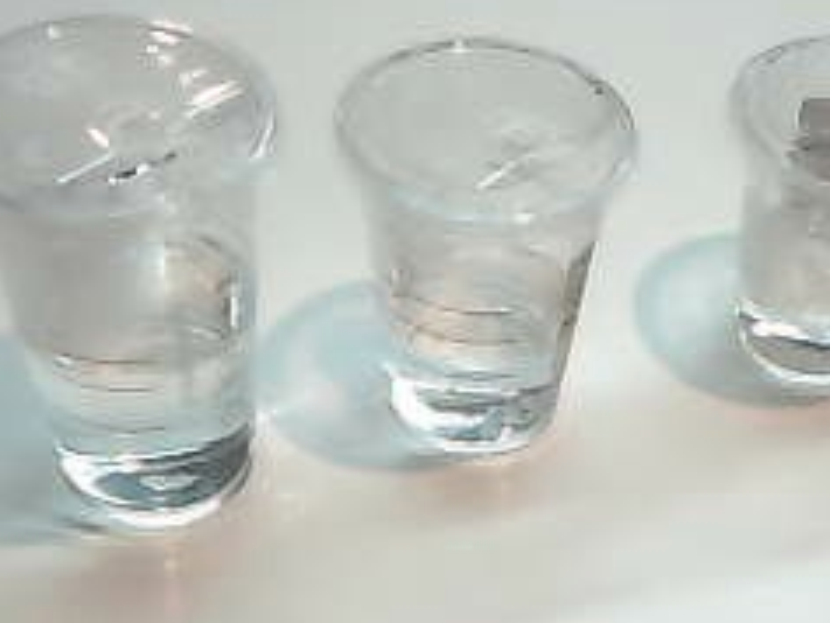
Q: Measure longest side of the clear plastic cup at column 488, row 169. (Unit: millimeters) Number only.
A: 137
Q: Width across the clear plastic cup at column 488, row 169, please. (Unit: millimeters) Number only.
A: 77
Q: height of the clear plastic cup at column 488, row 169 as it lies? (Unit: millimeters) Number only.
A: 128
